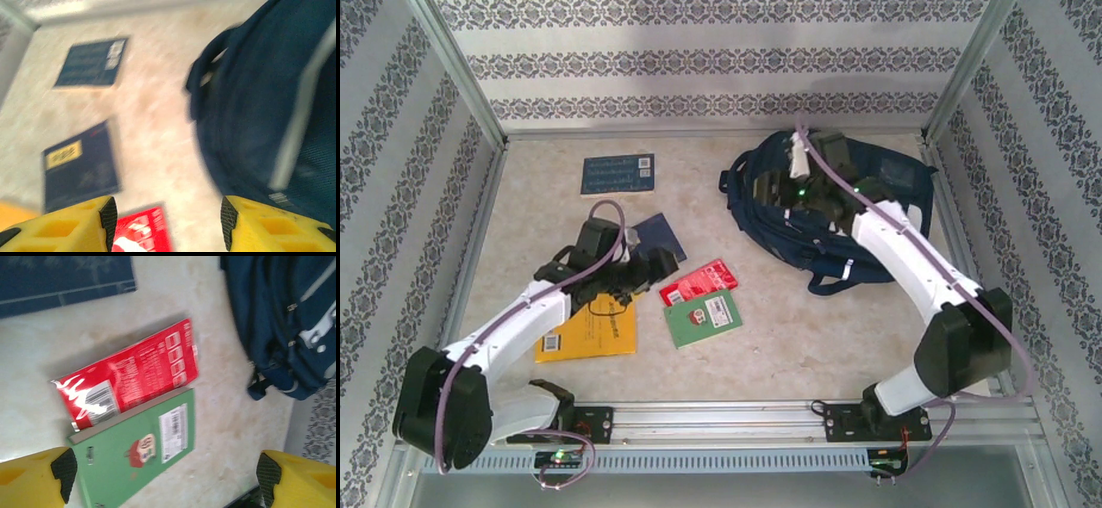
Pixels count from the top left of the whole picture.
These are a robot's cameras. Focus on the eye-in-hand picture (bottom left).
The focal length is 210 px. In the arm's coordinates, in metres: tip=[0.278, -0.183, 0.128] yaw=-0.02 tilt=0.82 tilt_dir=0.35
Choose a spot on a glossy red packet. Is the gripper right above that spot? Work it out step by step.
Glossy red packet: at (131, 377)
Spot straight below the gripper: (76, 408)
Offset right in the picture ≈ 0.052 m
Offset up in the picture ≈ 0.021 m
Picture right, in the arm's axes = (cos(yaw), sin(yaw)) = (cos(-0.02), sin(-0.02)) = (1.000, -0.020)
Picture up, in the arm's axes = (-sin(yaw), cos(yaw)) = (0.020, 1.000)
Move = offset right × picture right + offset up × picture up = 0.052 × (1.000, -0.020) + 0.021 × (0.020, 1.000) = (0.052, 0.020) m
New position = tip + move = (0.278, -0.183) + (0.052, 0.020) = (0.330, -0.163) m
Length of the move = √(0.052² + 0.020²) = 0.056 m
Lined up (within 0.02 m)? 0.056 ≥ 0.02, so no
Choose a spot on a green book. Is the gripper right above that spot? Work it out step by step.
Green book: at (131, 455)
Spot straight below the gripper: (76, 408)
Offset right in the picture ≈ 0.044 m
Offset up in the picture ≈ -0.054 m
Picture right, in the arm's axes = (cos(yaw), sin(yaw)) = (cos(-0.02), sin(-0.02)) = (1.000, -0.020)
Picture up, in the arm's axes = (-sin(yaw), cos(yaw)) = (0.020, 1.000)
Move = offset right × picture right + offset up × picture up = 0.044 × (1.000, -0.020) + (-0.054) × (0.020, 1.000) = (0.043, -0.055) m
New position = tip + move = (0.278, -0.183) + (0.043, -0.055) = (0.321, -0.238) m
Length of the move = √(0.043² + (-0.055)²) = 0.070 m
Lined up (within 0.02 m)? 0.070 ≥ 0.02, so no
